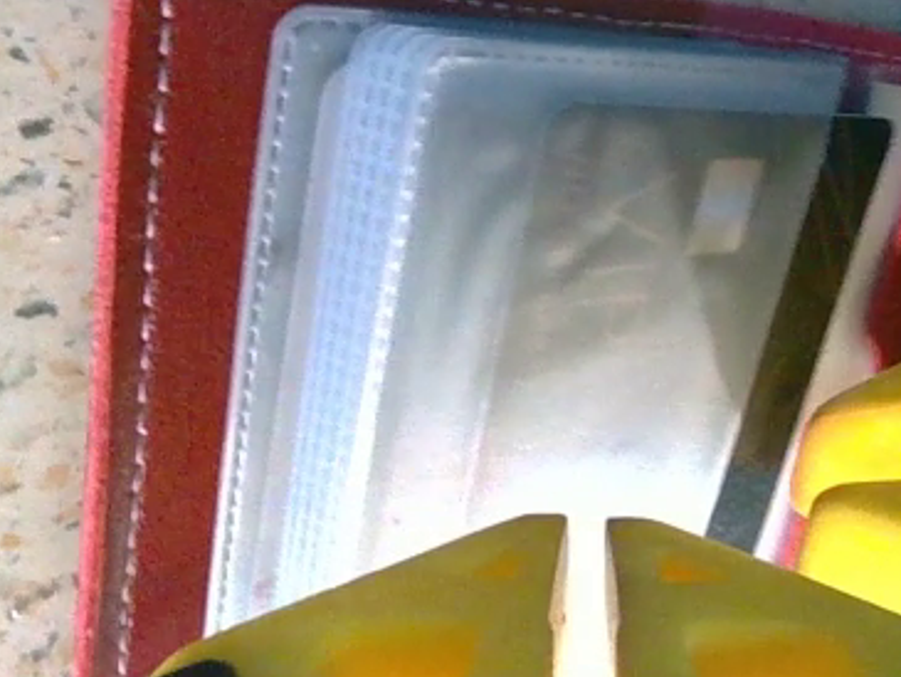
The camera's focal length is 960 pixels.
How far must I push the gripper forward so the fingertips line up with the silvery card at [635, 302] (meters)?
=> 0.018 m
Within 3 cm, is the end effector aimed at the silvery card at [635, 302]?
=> yes
